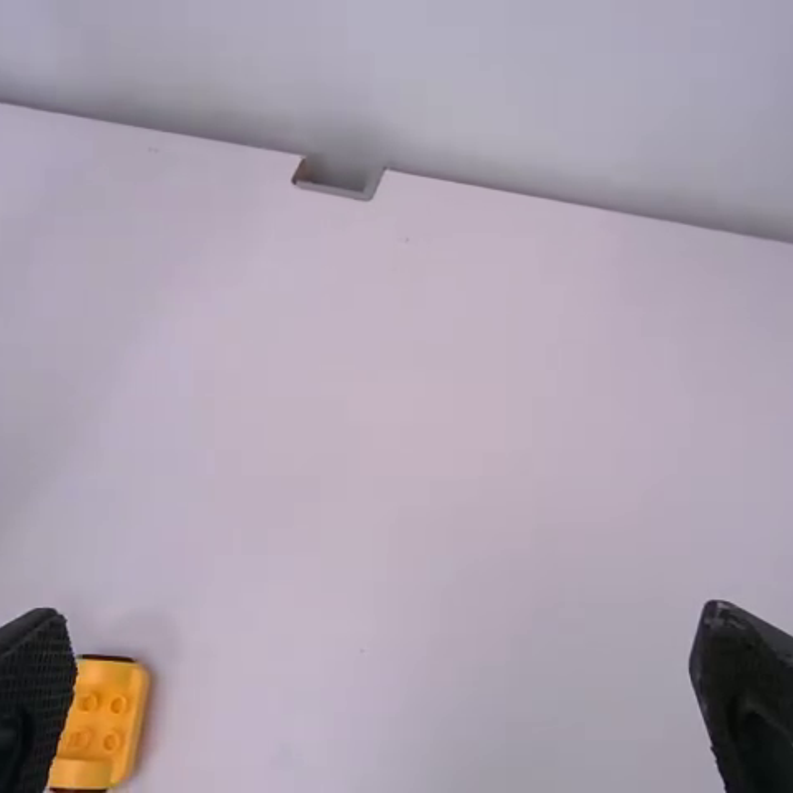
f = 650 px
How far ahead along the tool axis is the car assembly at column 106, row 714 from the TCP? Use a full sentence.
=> Counting only the direction the gripper points, the car assembly at column 106, row 714 is ahead of the jaw tips by 14.4 cm.
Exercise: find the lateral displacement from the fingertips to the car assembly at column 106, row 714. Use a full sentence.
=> The side offset from the fingertips to the car assembly at column 106, row 714 works out to 13.2 cm left.
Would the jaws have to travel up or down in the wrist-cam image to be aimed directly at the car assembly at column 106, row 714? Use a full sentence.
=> Seen from the hand camera, aiming at the car assembly at column 106, row 714 calls for a shift down.
